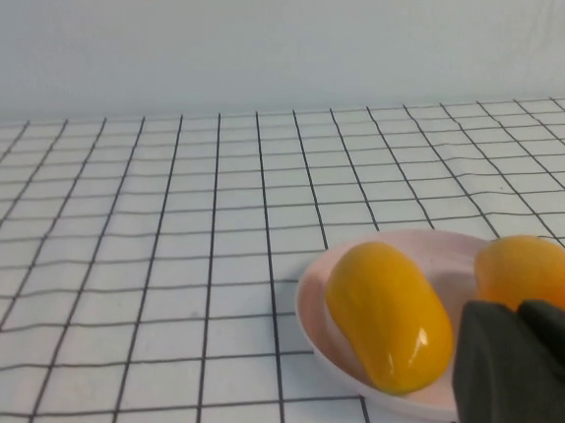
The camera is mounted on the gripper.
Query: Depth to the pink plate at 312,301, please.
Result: Roughly 41.0 centimetres.
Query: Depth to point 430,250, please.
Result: Roughly 46.5 centimetres.
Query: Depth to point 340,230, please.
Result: Roughly 51.2 centimetres.
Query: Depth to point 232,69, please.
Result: Roughly 74.6 centimetres.
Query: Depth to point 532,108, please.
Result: Roughly 74.0 centimetres.
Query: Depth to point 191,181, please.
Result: Roughly 60.3 centimetres.
